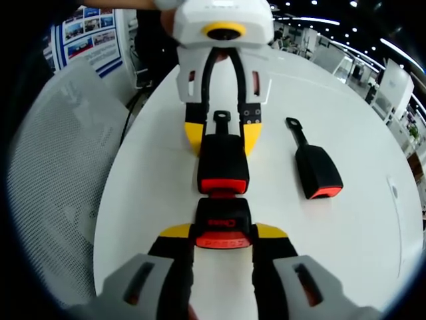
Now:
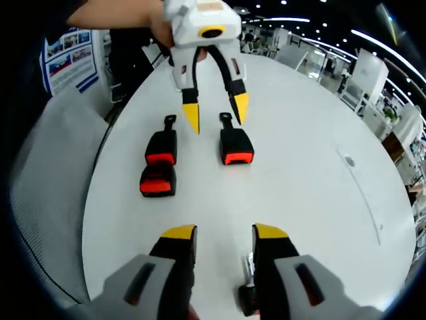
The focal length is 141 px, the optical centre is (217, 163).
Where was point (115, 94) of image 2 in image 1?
[140, 79]
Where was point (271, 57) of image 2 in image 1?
[302, 56]
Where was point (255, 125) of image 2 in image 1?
[325, 140]
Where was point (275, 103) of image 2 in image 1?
[332, 112]
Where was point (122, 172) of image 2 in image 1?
[151, 192]
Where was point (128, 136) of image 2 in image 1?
[159, 133]
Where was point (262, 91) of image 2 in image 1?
[316, 95]
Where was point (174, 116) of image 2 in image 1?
[227, 113]
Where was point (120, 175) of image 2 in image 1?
[149, 196]
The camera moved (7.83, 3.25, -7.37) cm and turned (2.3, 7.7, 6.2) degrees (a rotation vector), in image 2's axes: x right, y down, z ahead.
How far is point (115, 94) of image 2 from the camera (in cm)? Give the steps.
Same point in image 1: (140, 79)
Lens distortion: too large to triangulate
Depth by eye ~ 132.7 cm
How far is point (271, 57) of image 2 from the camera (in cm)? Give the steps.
Same point in image 1: (302, 56)
Lens distortion: too large to triangulate
Depth by eye ~ 387.7 cm
